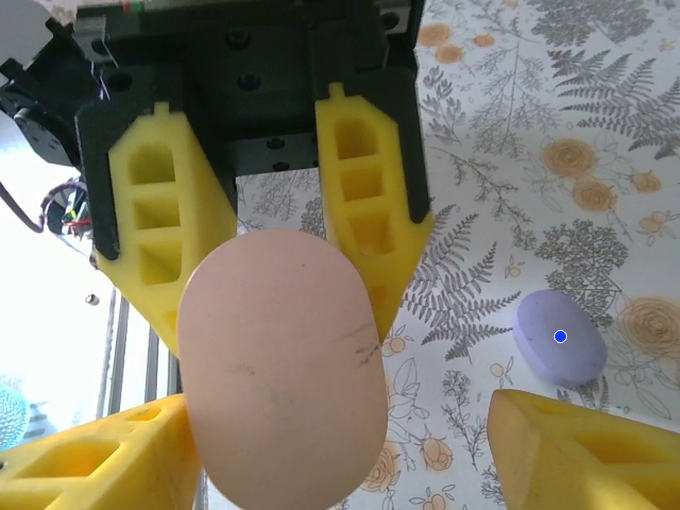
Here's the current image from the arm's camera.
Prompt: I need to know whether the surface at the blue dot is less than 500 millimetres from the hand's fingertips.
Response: Yes

